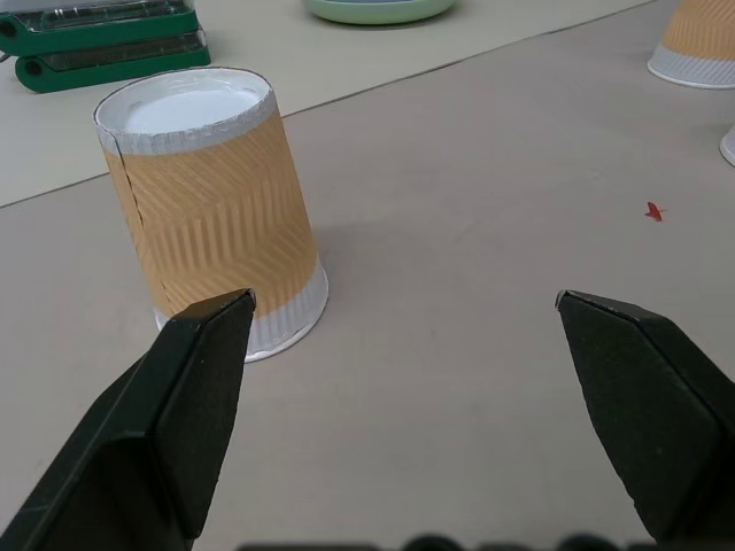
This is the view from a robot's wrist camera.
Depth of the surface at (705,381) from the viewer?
6.5 cm
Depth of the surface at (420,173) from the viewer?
26.2 cm
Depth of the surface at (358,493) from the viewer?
13.0 cm
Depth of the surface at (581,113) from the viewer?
31.0 cm
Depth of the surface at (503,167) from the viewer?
26.3 cm
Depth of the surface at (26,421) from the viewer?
15.3 cm
